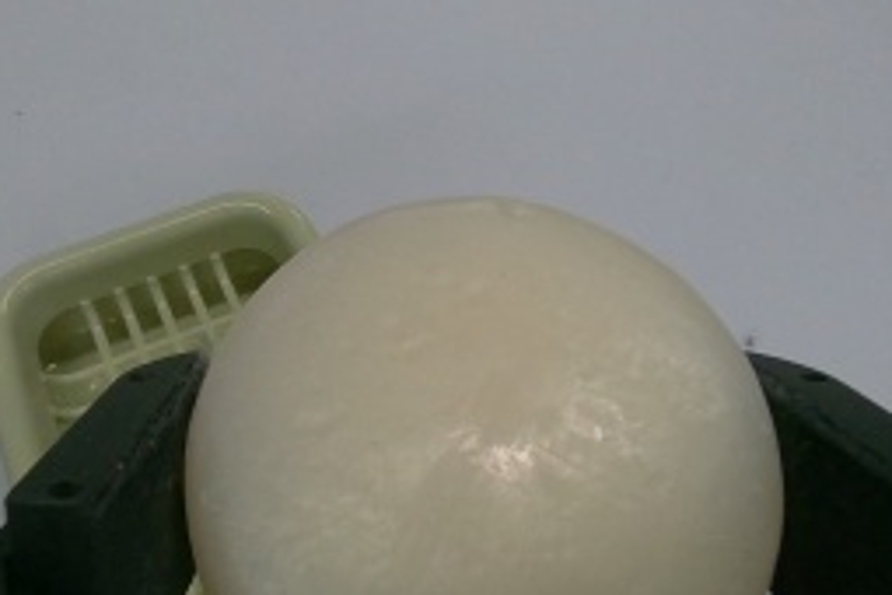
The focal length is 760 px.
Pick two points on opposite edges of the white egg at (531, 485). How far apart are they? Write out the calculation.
Physical size ≈ 6.1 cm
Edge pixels: (191, 498), (778, 476)
Size in the image = √((778 − 191)² + (498 − 476)²) = 587 px
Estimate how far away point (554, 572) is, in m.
0.069
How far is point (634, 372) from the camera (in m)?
0.076
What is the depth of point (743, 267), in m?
0.231
